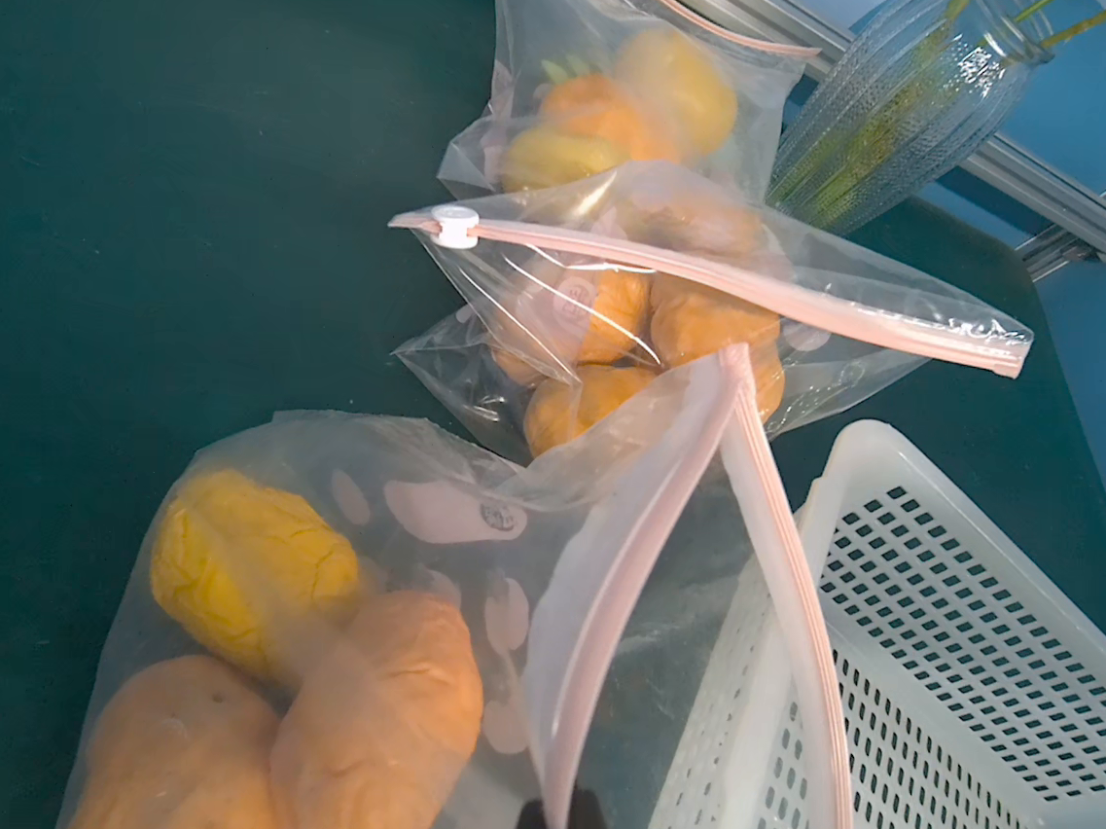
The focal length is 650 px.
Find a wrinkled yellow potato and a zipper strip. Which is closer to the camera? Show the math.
Wrinkled yellow potato: at (249, 562), depth ≈ 20.8 cm
Zipper strip: at (865, 323), depth ≈ 25.3 cm
Depths: 20.8 < 25.3
Closer: wrinkled yellow potato
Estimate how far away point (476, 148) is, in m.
0.353
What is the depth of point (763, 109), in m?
0.392
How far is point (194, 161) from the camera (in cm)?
30.0
